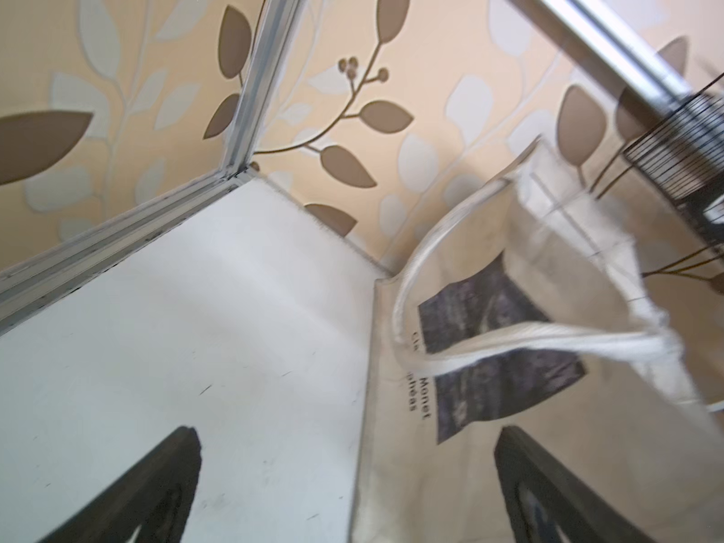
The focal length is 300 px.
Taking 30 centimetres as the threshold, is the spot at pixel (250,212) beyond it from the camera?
yes
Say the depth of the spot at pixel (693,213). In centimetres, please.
~33.0 centimetres
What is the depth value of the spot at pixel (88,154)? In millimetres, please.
~268 millimetres
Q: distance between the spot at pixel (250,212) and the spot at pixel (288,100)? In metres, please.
~0.189 metres
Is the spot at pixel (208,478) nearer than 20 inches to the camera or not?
yes
